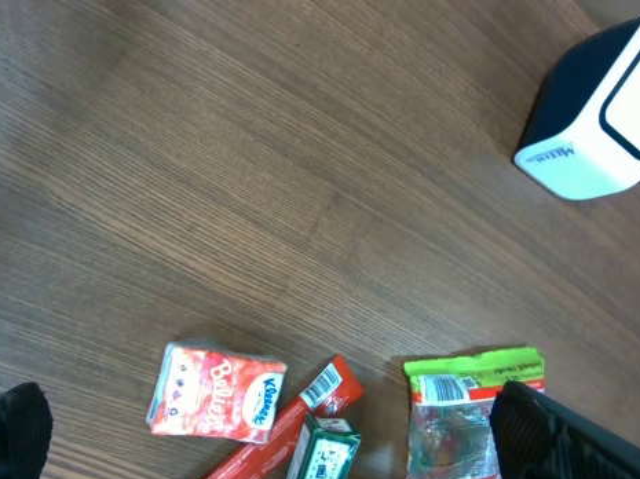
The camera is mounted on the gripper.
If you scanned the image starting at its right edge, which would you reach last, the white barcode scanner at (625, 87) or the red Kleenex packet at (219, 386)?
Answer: the red Kleenex packet
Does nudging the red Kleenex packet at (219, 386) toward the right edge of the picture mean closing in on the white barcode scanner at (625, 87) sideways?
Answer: yes
